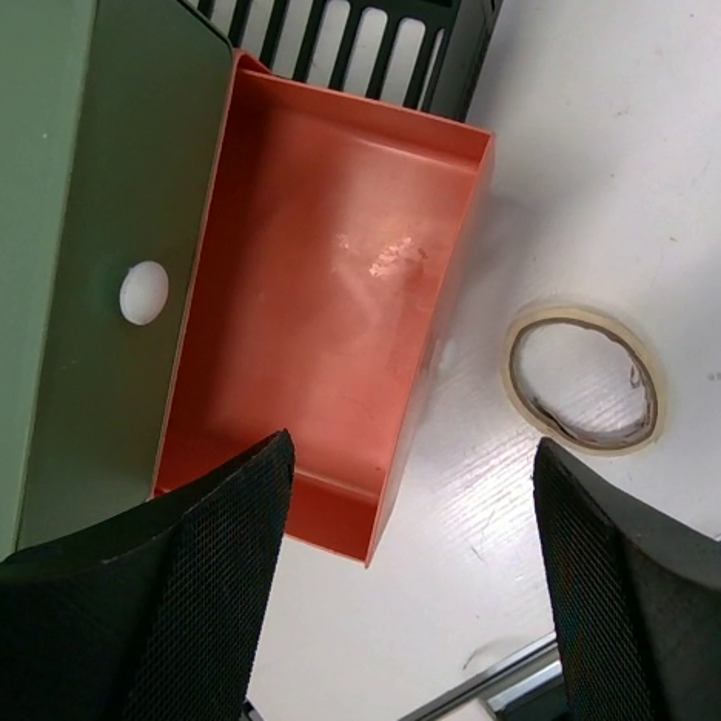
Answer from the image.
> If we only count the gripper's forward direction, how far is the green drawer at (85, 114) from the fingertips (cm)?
7.5 cm
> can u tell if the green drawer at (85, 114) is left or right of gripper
left
